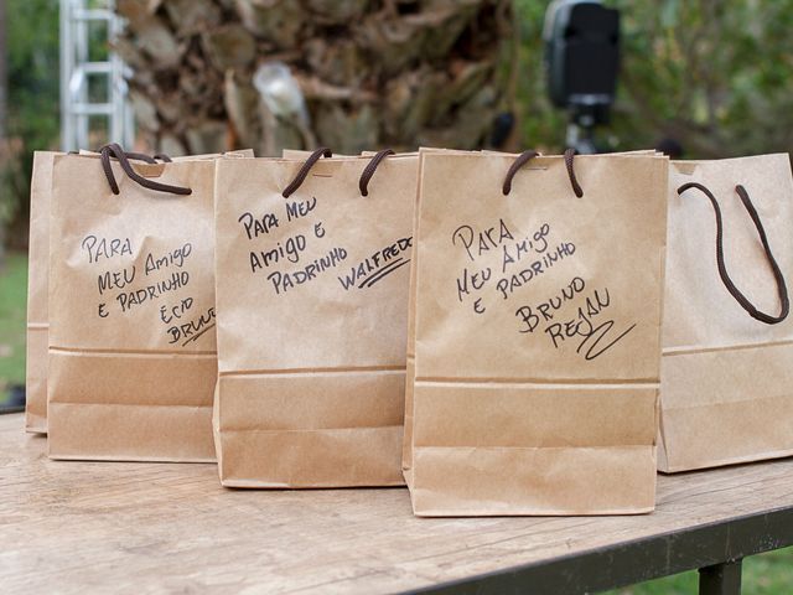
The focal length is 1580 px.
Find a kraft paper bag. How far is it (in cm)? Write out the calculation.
Position in the image: (537, 335)
Endpoints: (524, 513), (549, 159)
Apparent span = √((549 − 524)² + (513 − 159)²) = 355 px
True span ≈ 27.9 cm
Depth = focal length × true span / apparent span = 1580 × 27.9 / 355 = 124.2 cm
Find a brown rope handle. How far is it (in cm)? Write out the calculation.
Position in the image: (766, 248)
Endpoints: (700, 184), (777, 324)
Apparent span = √((777 − 700)² + (324 − 184)²) = 160 px
True span ≈ 13.6 cm
Depth = focal length × true span / apparent span = 1580 × 13.6 / 160 = 134.3 cm
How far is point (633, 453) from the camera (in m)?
1.248
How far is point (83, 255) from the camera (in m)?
1.366
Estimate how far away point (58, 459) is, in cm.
139.2
